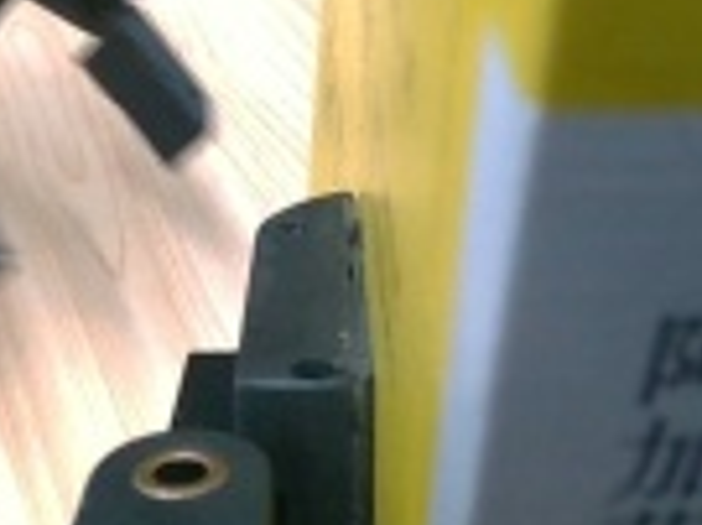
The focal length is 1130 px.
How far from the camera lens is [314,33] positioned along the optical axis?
44.2 centimetres

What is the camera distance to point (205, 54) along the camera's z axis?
0.422 m

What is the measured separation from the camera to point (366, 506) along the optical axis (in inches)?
3.16

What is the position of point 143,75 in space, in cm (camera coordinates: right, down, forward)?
(-5.6, -5.1, 30.5)

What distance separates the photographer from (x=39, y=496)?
0.261m

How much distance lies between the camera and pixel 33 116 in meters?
0.378

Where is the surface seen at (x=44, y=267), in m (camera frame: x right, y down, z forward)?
(-0.087, 0.001, 0.321)

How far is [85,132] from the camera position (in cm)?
37.4

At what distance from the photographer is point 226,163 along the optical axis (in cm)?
36.9

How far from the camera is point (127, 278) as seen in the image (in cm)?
32.2

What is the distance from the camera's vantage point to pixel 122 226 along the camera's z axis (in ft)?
1.116
